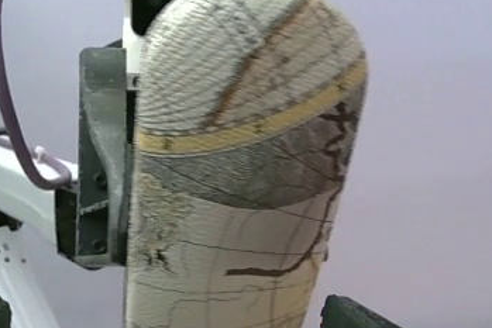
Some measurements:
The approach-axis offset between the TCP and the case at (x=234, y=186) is 0.022 m.
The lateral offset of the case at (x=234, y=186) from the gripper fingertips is 0.017 m to the right.
